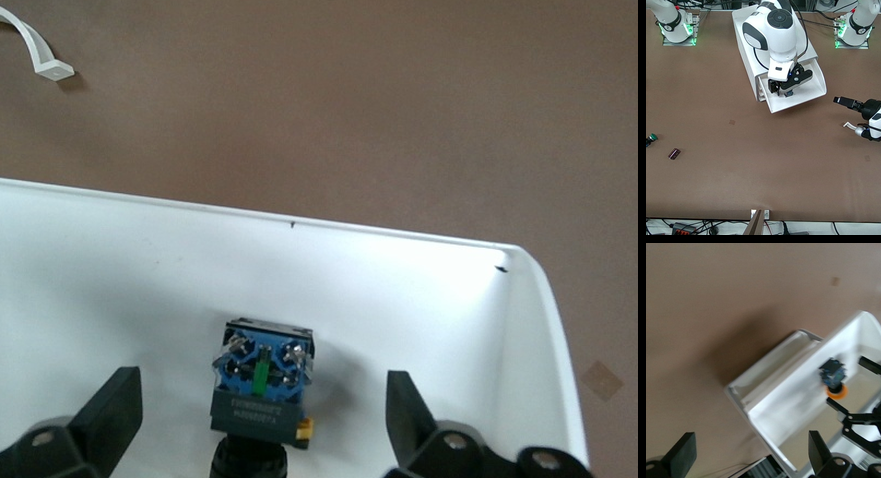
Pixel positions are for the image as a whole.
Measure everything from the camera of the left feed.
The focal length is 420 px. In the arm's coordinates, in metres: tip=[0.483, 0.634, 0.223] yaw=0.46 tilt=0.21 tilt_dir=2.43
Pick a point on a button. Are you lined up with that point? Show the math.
Button: pixel (263, 381)
Spot straight below the gripper: (269, 374)
Gap right in the image ≈ -0.003 m
Gap up in the image ≈ -0.002 m
Image right, in the arm's axes = (cos(yaw), sin(yaw)) = (cos(0.46), sin(0.46)) = (0.896, 0.444)
Image up, in the arm's axes = (-sin(yaw), cos(yaw)) = (-0.444, 0.896)
Move = gap right × image right + gap up × image up = -0.003 × (0.896, 0.444) + (-0.002) × (-0.444, 0.896) = (-0.002, -0.003) m
Goal = tip + move = (0.483, 0.634) + (-0.002, -0.003) = (0.481, 0.631) m
Distance to move = √((-0.002)² + (-0.003)²) = 0.004 m
Lined up (within 0.02 m)? 0.004 < 0.02, so yes
